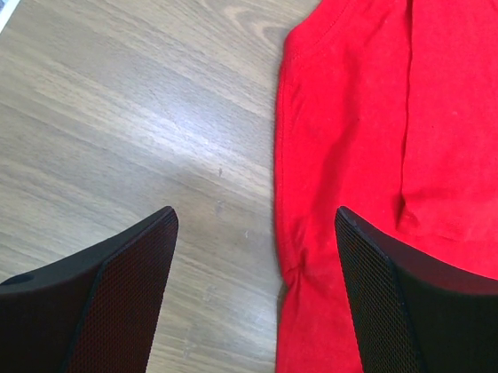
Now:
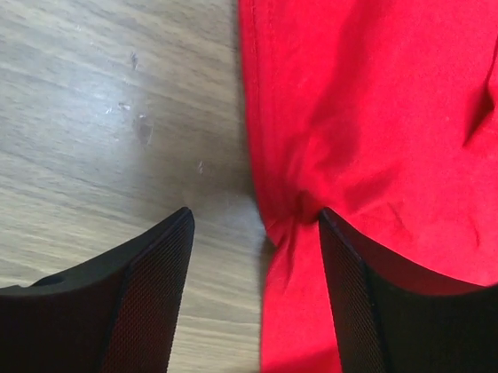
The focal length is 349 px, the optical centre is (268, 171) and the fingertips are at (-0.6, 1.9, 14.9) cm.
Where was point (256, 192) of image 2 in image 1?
[278, 249]
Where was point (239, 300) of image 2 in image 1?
[262, 338]
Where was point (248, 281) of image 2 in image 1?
[269, 321]
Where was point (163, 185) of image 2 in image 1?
[223, 243]
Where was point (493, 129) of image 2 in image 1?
[408, 215]
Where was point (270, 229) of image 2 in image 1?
[285, 274]
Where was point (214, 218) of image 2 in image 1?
[250, 268]
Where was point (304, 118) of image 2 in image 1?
[306, 206]
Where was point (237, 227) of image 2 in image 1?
[265, 277]
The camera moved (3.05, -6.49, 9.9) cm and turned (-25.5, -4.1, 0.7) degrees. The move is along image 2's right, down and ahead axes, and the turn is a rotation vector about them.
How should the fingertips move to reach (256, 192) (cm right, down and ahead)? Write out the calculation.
In image 1: (278, 249)
Lens distortion: small
With the camera's turn undone = (278, 249) rotated by (25.5, 4.1, -0.7) degrees = (304, 91)
Shift in y = 91 − 192 = -101 px
Pixels from centre = 91 − 171 = -80 px
Depth = (focal length × move down − pixels from centre × move ahead) ÷ shift = (349 × (-6.49) − (-80) × 9.9) ÷ (-101) = (-2265.01 − (-792)) ÷ (-101) = -1473.01 ÷ (-101) = 14.6 cm
Right of the camera = (x − centre x) × depth ÷ focal length = (256 − 268) × 14.6 ÷ 349 = -0.5 cm
Down from the camera = (y − centre y) × depth ÷ focal length = (192 − 171) × 14.6 ÷ 349 = 0.9 cm
Offset = (right, down, depth) − fingertips = (-0.5, 0.9, 14.6) − (-0.6, 1.9, 14.9) = (0.1, -1.0, -0.3) cm
Between the fingers? maybe
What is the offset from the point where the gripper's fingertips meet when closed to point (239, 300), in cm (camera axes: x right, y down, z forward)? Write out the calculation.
In image 1: (262, 338)
Lens distortion: small
With the camera's turn undone = (262, 338) rotated by (25.5, 4.1, -0.7) degrees = (288, 171)
Shift in y = 171 − 300 = -129 px
Pixels from centre = 171 − 171 = 0 px
Depth = (focal length × move down − pixels from centre × move ahead) ÷ shift = (349 × (-6.49) − 0 × 9.9) ÷ (-129) = (-2265.01 − 0) ÷ (-129) = -2265.01 ÷ (-129) = 17.6 cm
Right of the camera = (x − centre x) × depth ÷ focal length = (239 − 268) × 17.6 ÷ 349 = -1.5 cm
Down from the camera = (y − centre y) × depth ÷ focal length = (300 − 171) × 17.6 ÷ 349 = 6.5 cm
Offset = (right, down, depth) − fingertips = (-1.5, 6.5, 17.6) − (-0.6, 1.9, 14.9) = (-0.9, 4.6, 2.7) cm
Between the fingers? no
